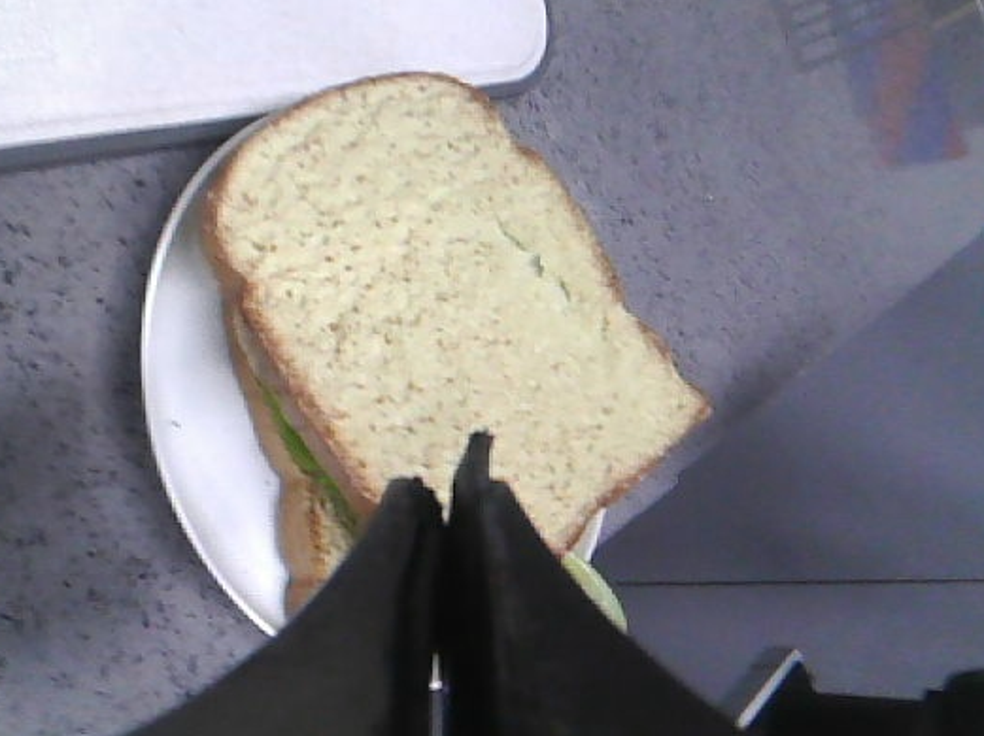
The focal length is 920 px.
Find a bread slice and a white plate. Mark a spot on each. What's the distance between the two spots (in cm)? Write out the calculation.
Bread slice: pixel (418, 282), depth ≈ 25.2 cm
White plate: pixel (221, 485), depth ≈ 25.9 cm
Offset across the image ≈ 7.9 cm
Depth offset = 25.9 - 25.2 = 0.7 cm
Straight-line distance = √(offset across the image² + depth offset²) = √(7.9² + 0.7²) = 7.9 cm
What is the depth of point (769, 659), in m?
0.60
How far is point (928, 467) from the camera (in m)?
1.02
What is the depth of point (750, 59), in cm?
53.3
